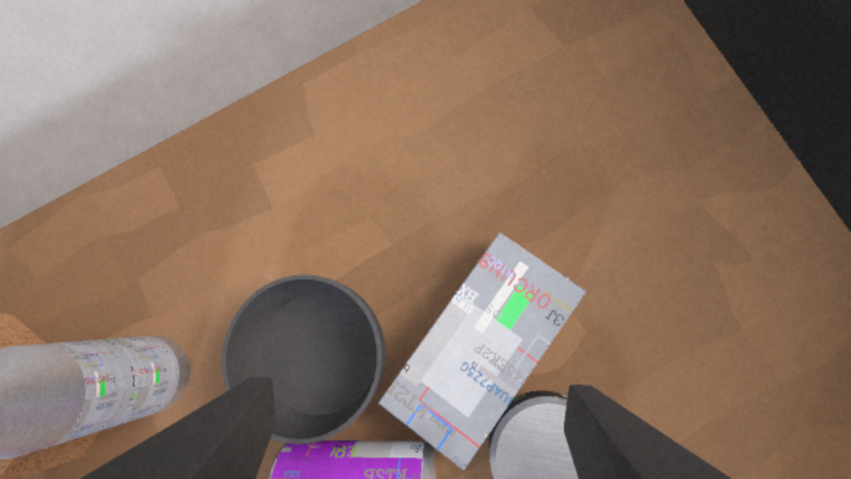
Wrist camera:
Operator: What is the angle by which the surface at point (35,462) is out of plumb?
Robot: approx. 0°
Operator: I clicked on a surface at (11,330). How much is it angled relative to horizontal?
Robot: approx. 90°
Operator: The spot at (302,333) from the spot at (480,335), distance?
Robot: approx. 5.9 inches
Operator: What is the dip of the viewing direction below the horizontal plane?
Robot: approx. 80°
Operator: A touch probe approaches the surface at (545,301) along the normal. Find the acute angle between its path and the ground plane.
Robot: approx. 90°
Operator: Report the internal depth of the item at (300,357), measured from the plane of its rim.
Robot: approx. 1.7 inches
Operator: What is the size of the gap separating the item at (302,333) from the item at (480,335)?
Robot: approx. 0.2 inches
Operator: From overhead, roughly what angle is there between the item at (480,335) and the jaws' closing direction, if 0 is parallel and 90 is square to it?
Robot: approx. 55°
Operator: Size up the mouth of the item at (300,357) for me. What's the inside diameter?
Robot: approx. 4.4 inches
